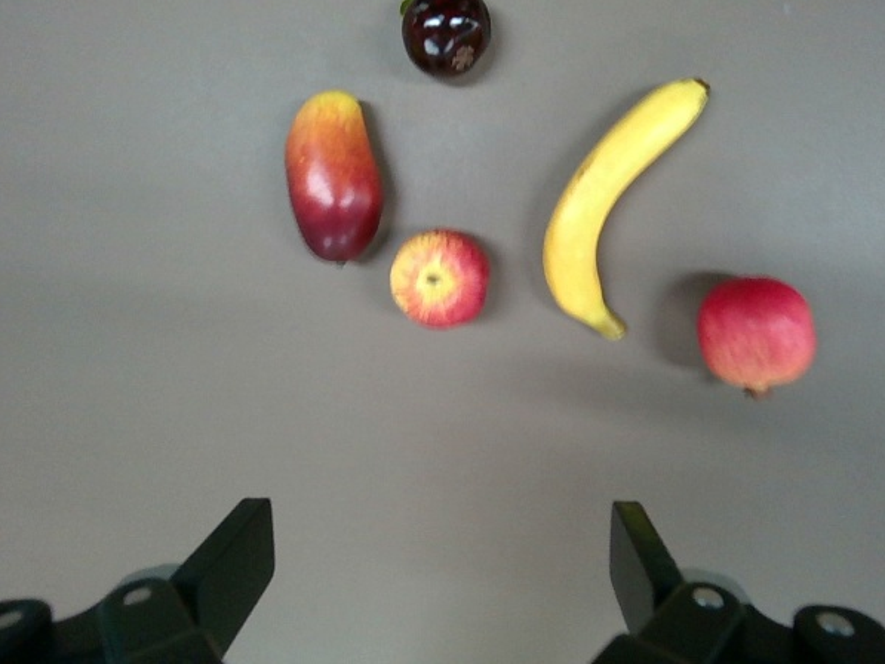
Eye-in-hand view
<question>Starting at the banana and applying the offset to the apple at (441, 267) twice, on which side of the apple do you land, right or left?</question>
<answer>Left</answer>
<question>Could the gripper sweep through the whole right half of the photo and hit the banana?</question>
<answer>Yes</answer>
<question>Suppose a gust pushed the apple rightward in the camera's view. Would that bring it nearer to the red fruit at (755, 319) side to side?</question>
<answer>Yes</answer>
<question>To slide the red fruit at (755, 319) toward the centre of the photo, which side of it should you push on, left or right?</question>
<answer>Right</answer>
